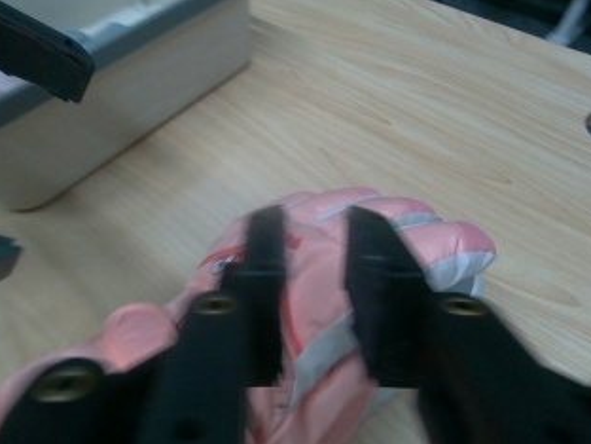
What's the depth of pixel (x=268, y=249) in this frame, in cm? Around 9.0cm.
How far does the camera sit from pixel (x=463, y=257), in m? The camera is 0.166m from pixel (x=463, y=257).
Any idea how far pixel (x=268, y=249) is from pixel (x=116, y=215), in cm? The distance is about 22.2cm.
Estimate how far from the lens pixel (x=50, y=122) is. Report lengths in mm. Somewhere near 246mm.
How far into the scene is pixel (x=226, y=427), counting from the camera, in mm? I'd say 50mm.
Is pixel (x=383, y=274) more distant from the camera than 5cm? yes
